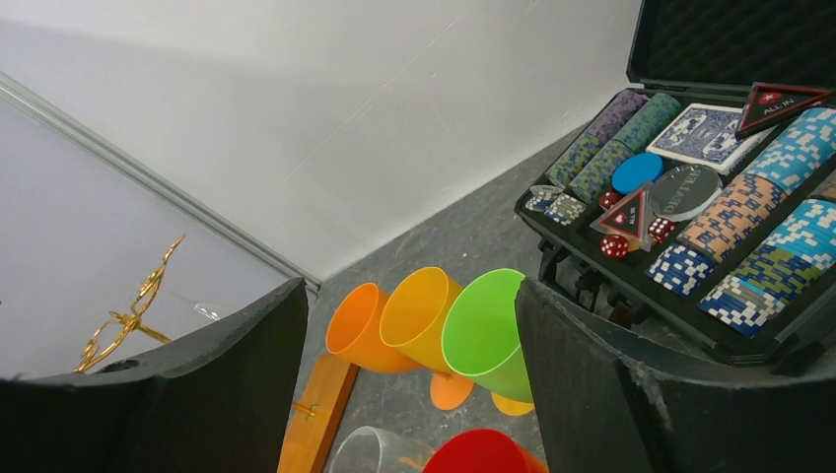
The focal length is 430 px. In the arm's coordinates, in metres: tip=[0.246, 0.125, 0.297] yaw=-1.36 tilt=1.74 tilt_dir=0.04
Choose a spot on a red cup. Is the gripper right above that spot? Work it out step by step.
Red cup: at (480, 450)
Going straight down, the gripper lands: below the image
Error right in the image ~ -0.076 m
Error up in the image ~ 0.015 m
Image right, in the arm's axes = (cos(yaw), sin(yaw)) = (cos(-1.36), sin(-1.36)) = (0.209, -0.978)
Image up, in the arm's axes = (-sin(yaw), cos(yaw)) = (0.978, 0.209)
Move = error right * image right + error up * image up = -0.076 * (0.209, -0.978) + 0.015 * (0.978, 0.209) = (-0.001, 0.077) m
Target = tip + move = (0.246, 0.125) + (-0.001, 0.077) = (0.245, 0.202) m
Distance to move = sqrt((-0.001)**2 + 0.077**2) = 0.077 m
Lined up (within 0.02 m)? 0.077 >= 0.02, so no
